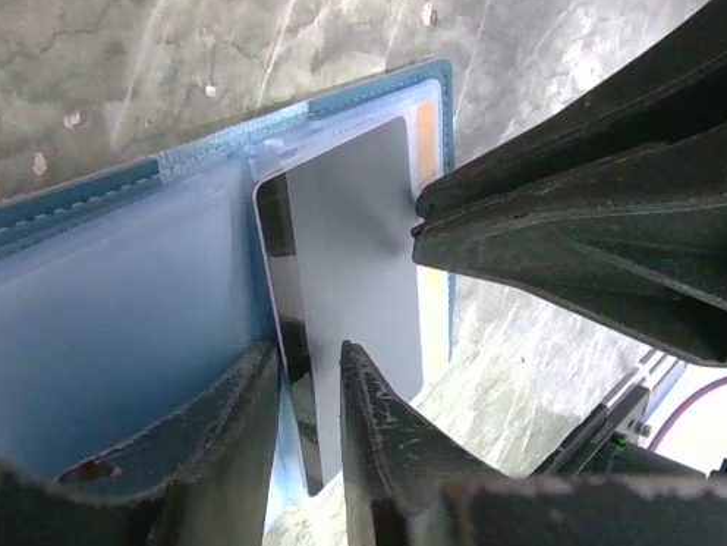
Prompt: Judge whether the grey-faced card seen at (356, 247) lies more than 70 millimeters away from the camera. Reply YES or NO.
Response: YES

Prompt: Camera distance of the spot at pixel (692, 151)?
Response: That's 11.9 centimeters.

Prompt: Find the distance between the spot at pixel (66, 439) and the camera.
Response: It's roughly 10.3 centimeters from the lens.

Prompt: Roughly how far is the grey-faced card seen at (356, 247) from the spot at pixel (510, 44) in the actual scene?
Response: 10.0 centimeters

